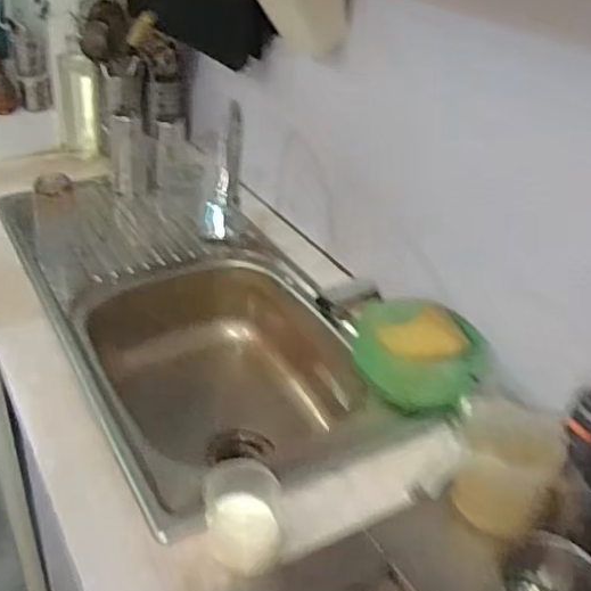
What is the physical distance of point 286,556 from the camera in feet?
2.304

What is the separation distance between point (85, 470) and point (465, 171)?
0.623 meters

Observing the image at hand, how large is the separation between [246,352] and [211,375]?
77mm

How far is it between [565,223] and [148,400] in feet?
2.294

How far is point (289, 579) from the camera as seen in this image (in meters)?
0.701

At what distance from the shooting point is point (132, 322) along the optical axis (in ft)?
3.599

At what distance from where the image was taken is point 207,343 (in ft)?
3.827

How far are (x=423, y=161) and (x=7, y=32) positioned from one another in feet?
2.959

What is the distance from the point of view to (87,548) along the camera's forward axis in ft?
2.204

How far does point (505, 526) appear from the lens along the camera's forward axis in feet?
2.472

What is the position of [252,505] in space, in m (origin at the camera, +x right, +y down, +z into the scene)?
(-0.050, 0.219, 0.690)

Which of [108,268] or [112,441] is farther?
[108,268]

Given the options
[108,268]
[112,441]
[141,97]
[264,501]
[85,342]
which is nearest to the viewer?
[264,501]

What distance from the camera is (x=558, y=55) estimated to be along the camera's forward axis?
2.545 feet

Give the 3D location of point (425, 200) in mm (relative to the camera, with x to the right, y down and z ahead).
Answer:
(178, -138, 977)

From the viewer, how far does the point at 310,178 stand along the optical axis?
45.61 inches

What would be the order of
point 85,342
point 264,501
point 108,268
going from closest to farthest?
point 264,501 → point 85,342 → point 108,268

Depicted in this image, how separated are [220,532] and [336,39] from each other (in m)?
0.719

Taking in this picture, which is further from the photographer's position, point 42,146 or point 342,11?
point 42,146

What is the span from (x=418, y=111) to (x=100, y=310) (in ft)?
1.913

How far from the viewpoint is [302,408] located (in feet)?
3.270

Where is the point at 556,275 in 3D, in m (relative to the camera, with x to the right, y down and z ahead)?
(0.302, -0.026, 0.840)
